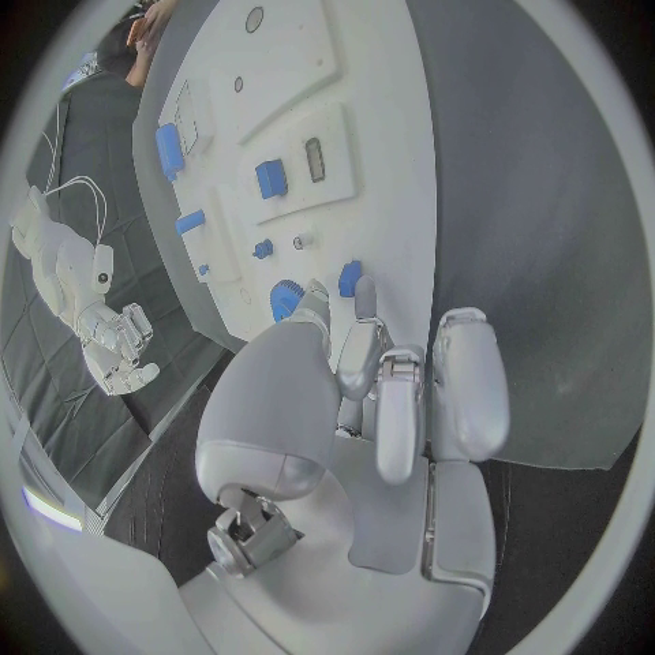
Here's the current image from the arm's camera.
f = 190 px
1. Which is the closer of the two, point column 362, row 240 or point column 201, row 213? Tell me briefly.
Point column 362, row 240 is closest.
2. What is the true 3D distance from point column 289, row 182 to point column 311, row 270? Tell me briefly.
I'd say 6.8 cm.
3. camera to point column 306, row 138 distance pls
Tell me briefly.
Maybe 10.0 cm.
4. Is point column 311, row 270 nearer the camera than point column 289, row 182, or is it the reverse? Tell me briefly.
It looks like point column 289, row 182 is nearer.
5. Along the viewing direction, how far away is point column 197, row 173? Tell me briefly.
Somewhere near 17.9 cm.
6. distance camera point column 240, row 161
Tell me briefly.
Around 13.9 cm.
